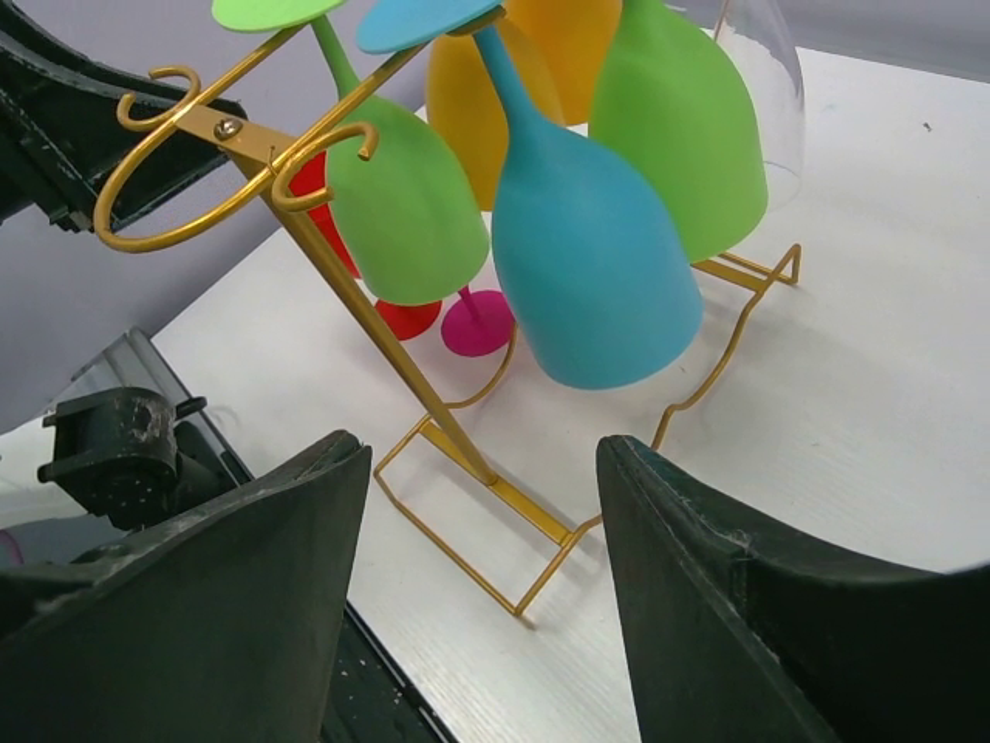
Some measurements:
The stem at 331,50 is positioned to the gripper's left.
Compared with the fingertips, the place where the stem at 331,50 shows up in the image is higher.
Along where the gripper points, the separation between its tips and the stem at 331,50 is 18.2 centimeters.
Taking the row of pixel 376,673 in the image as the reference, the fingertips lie above it.
